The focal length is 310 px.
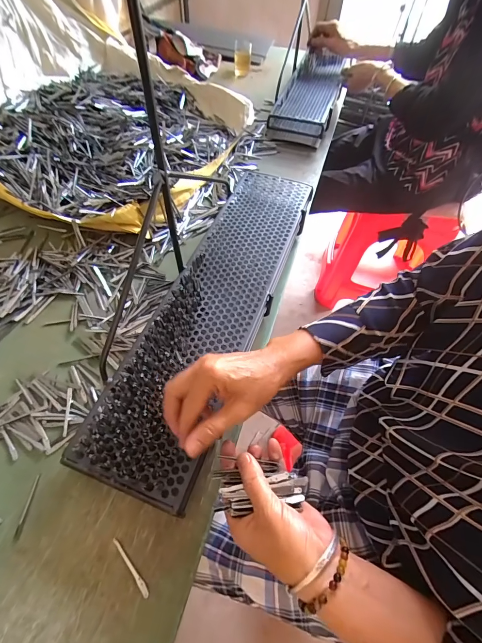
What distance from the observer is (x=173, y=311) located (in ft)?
1.42

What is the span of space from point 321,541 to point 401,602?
2.97 inches

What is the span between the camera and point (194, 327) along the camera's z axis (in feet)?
1.42

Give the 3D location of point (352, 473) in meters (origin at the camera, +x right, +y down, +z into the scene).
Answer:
(0.140, 0.190, 0.384)

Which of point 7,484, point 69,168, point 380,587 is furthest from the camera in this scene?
point 69,168

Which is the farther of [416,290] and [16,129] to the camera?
[16,129]

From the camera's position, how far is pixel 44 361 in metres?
0.48

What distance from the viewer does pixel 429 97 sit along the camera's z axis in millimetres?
791

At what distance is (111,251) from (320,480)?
1.778 ft

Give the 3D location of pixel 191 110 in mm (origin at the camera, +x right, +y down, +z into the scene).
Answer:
(-155, -657, 956)

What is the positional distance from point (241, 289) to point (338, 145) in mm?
844

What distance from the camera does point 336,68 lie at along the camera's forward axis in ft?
3.24

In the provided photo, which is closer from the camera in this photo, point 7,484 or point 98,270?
point 7,484

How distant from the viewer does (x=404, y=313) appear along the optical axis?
1.130 feet

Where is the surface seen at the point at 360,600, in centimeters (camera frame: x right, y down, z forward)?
(9.3, 21.7, 23.9)

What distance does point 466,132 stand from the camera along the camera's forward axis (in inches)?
28.46

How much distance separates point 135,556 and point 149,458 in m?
0.11

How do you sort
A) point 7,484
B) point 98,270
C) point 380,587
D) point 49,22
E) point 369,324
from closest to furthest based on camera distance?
point 380,587 → point 369,324 → point 7,484 → point 98,270 → point 49,22

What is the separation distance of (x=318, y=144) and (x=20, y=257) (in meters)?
0.77

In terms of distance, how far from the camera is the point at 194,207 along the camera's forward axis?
0.68m

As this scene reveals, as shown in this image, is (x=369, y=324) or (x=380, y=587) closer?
(x=380, y=587)

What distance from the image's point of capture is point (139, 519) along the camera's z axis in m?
0.36

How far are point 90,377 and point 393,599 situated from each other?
429mm
